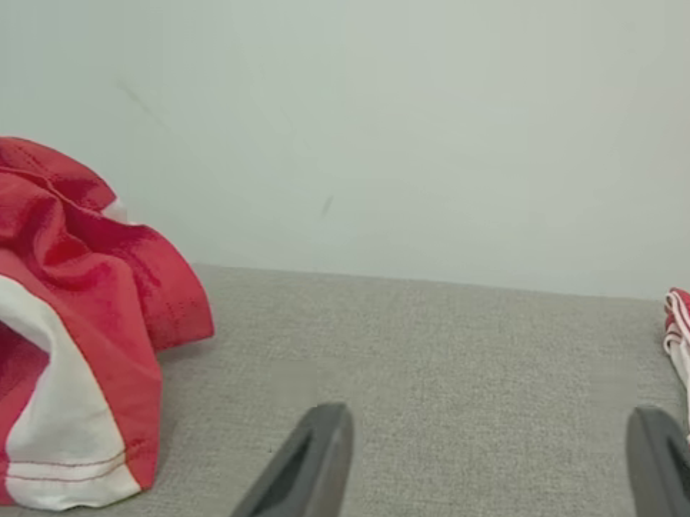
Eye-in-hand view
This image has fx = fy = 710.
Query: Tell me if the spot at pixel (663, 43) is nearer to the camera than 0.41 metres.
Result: nope
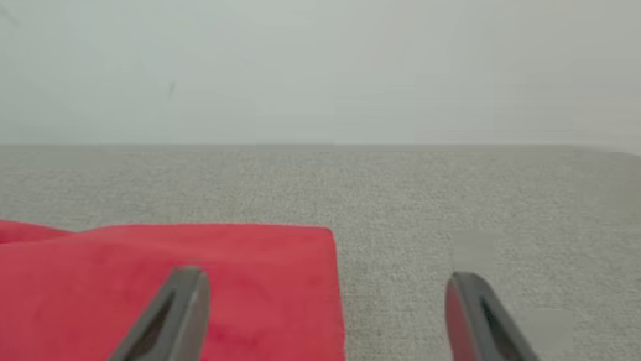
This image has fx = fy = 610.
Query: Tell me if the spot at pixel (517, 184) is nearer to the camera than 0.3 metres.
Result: nope
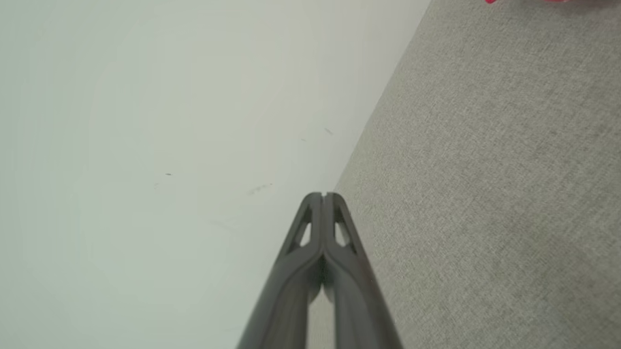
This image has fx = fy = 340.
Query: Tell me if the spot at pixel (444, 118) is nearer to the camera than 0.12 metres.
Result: nope
